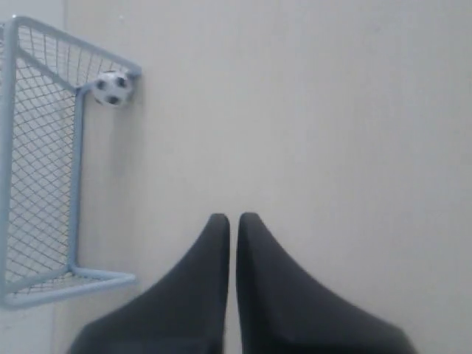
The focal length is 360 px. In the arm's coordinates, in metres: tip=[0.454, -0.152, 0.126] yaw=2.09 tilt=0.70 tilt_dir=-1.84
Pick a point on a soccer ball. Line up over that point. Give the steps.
Soccer ball: pixel (112, 88)
Spot straight below the gripper: (347, 229)
Offset right in the picture ≈ -0.219 m
Offset up in the picture ≈ 0.129 m
Picture right, in the arm's axes = (cos(yaw), sin(yaw)) = (cos(2.09), sin(2.09)) = (-0.496, 0.868)
Picture up, in the arm's axes = (-sin(yaw), cos(yaw)) = (-0.868, -0.496)
Move = offset right × picture right + offset up × picture up = -0.219 × (-0.496, 0.868) + 0.129 × (-0.868, -0.496) = (-0.003, -0.254) m
Goal = tip + move = (0.454, -0.152) + (-0.003, -0.254) = (0.451, -0.406) m
Distance to move = √((-0.003)² + (-0.254)²) = 0.254 m
Already lined up (within 0.02 m)? 0.254 ≥ 0.02, so no
